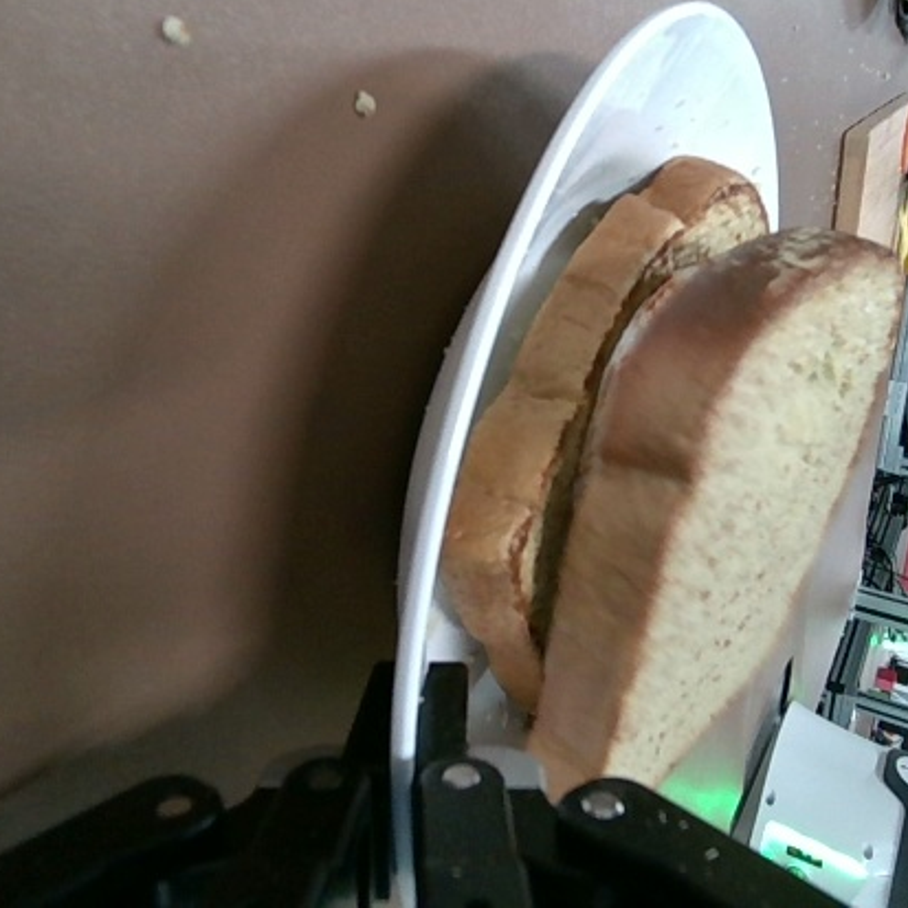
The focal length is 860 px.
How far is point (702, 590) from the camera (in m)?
0.160
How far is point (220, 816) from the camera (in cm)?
11.1
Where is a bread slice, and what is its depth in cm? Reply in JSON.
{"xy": [508, 522], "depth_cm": 14.4}
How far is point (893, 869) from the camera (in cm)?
65.0
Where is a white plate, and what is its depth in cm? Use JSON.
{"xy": [678, 89], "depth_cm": 18.5}
